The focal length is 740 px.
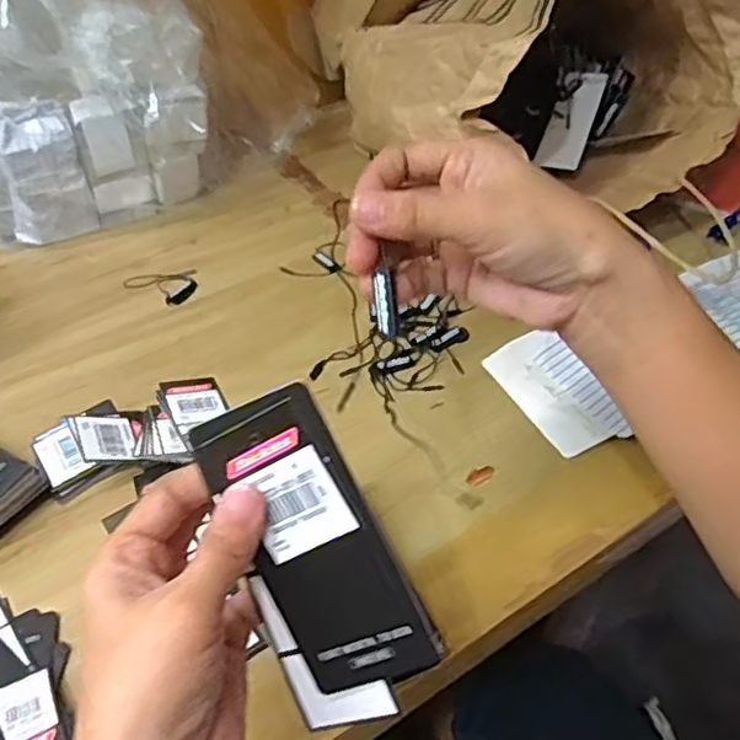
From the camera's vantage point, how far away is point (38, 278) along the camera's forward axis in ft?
2.075

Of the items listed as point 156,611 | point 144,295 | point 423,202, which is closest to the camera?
point 156,611

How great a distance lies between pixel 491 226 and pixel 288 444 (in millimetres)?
110

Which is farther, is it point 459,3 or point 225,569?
point 459,3

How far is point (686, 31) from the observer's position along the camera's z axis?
59.6 centimetres

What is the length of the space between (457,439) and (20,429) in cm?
28.6

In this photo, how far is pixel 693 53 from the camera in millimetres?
611

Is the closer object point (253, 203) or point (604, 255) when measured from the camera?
point (604, 255)

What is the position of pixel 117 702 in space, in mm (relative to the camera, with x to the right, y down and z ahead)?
(-73, 97, 215)

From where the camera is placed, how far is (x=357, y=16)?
717 millimetres

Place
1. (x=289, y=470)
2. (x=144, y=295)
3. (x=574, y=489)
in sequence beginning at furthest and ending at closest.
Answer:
(x=144, y=295) > (x=574, y=489) > (x=289, y=470)

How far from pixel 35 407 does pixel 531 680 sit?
1.333ft

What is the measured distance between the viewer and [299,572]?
261 millimetres

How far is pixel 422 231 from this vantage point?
281 mm

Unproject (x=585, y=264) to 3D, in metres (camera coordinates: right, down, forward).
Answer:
(0.079, -0.039, 0.271)

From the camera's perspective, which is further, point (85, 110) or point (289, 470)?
point (85, 110)

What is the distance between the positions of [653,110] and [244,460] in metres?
0.572

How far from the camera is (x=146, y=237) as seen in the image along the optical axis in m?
0.666

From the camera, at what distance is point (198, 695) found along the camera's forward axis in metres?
0.225

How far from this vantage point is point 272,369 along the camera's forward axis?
1.703 ft

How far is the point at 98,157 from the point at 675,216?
494 millimetres

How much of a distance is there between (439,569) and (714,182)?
499mm

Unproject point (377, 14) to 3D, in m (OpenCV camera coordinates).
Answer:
(0.008, -0.339, 0.703)
